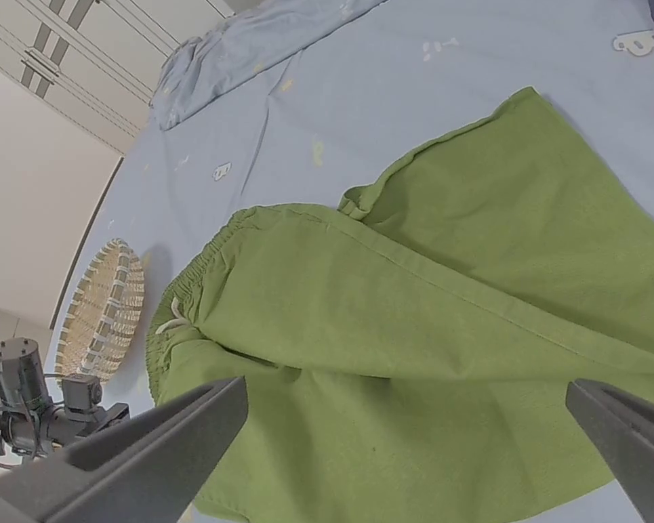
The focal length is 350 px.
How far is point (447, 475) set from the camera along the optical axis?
0.193 m

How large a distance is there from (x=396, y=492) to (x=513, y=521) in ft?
0.237

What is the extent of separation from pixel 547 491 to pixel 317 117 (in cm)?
47.2

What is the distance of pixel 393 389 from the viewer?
24.2 centimetres

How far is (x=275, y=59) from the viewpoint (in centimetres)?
66.5

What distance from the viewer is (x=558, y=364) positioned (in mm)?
157

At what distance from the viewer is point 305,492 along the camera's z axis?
240 mm

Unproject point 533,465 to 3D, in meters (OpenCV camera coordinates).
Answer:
(0.111, 0.122, 0.167)

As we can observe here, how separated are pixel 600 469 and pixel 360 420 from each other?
154mm

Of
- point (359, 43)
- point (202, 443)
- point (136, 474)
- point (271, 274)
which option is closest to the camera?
point (136, 474)

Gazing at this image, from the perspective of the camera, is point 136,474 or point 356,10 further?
point 356,10

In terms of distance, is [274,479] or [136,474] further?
[274,479]

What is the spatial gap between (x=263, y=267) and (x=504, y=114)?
0.883ft

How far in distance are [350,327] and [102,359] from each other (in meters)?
0.430

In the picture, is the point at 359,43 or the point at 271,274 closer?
the point at 271,274

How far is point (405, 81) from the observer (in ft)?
1.233

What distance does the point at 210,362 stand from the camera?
12.31 inches

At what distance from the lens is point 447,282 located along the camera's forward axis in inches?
8.83

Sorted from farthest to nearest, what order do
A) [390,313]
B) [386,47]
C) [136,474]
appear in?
[386,47] > [390,313] > [136,474]

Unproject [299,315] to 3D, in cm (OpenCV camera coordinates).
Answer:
(-2.3, 4.3, 28.9)

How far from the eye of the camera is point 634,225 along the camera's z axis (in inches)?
6.58

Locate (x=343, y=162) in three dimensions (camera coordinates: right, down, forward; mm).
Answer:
(17, -110, 386)

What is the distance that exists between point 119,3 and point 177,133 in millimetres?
849
